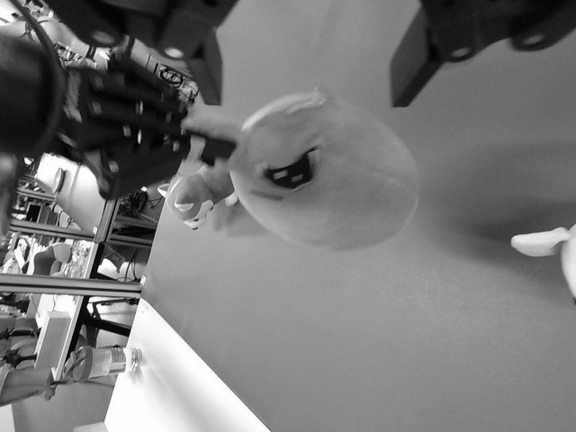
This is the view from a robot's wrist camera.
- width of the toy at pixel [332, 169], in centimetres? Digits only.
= 14.8
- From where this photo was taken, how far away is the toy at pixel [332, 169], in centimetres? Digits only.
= 32.0
